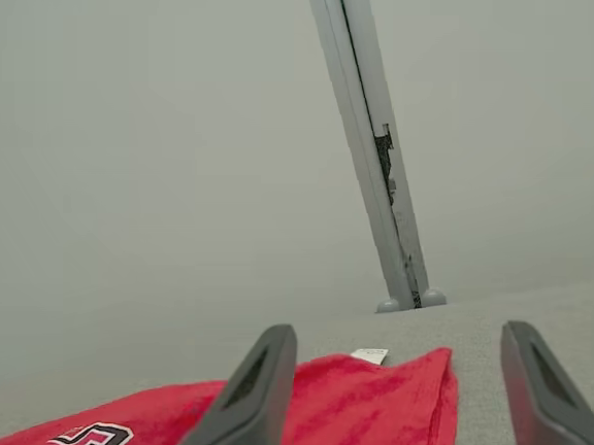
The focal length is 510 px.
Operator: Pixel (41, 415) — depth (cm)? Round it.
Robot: I'd say 50 cm.
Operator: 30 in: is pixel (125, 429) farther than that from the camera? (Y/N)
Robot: N.
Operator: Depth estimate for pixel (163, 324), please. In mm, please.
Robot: The depth is 886 mm.
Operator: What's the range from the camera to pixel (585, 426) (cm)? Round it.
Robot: 7 cm, roughly.
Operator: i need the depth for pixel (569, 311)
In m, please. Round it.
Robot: Roughly 0.39 m.
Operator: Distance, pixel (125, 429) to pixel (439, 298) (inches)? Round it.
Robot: It comes to 21 in.
